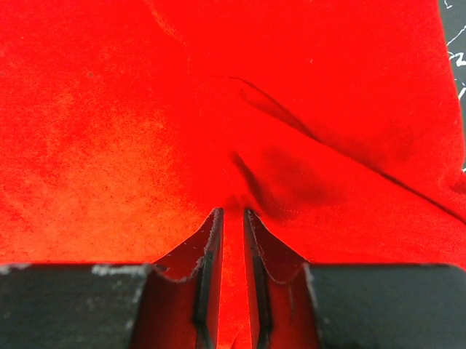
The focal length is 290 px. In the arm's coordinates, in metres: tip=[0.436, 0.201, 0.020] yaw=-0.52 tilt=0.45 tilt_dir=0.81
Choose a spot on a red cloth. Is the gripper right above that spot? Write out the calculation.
Red cloth: pixel (132, 134)
Where the gripper would land: (231, 208)
Error right in the image ≈ -0.045 m
Error up in the image ≈ 0.043 m
Image right, in the arm's axes = (cos(yaw), sin(yaw)) = (cos(-0.52), sin(-0.52)) = (0.868, -0.497)
Image up, in the arm's axes = (-sin(yaw), cos(yaw)) = (0.497, 0.868)
Move = error right * image right + error up * image up = -0.045 * (0.868, -0.497) + 0.043 * (0.497, 0.868) = (-0.018, 0.060) m
Target = tip + move = (0.436, 0.201) + (-0.018, 0.060) = (0.418, 0.261) m
Length of the move = sqrt((-0.018)^2 + 0.060^2) = 0.063 m
Lined up (within 0.02 m)? 0.063 >= 0.02, so no
